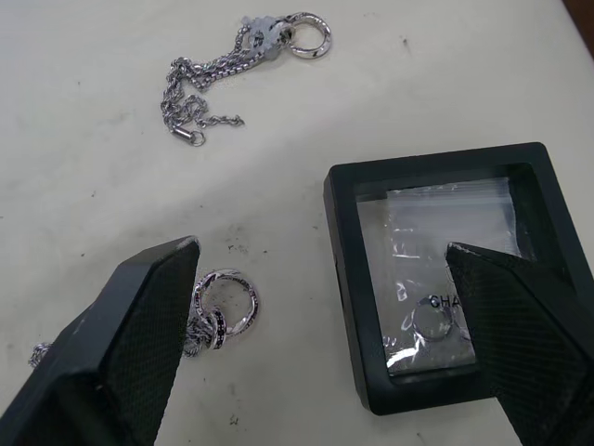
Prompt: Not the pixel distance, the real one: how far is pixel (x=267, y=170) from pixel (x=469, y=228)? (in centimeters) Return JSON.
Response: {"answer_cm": 7.1}

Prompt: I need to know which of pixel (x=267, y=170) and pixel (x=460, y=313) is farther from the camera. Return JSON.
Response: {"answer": "pixel (x=267, y=170)"}

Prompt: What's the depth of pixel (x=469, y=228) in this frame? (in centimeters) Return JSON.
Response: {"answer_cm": 11.6}

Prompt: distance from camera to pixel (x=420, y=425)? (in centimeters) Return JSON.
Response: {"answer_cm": 10.6}

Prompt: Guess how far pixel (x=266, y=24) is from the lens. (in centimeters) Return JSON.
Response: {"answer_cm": 14.0}

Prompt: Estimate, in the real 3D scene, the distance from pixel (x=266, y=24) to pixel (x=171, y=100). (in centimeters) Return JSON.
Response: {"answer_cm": 4.7}

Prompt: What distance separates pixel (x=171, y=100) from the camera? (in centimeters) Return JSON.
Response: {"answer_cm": 13.7}

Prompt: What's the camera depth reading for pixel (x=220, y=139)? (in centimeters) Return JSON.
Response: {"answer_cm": 13.3}

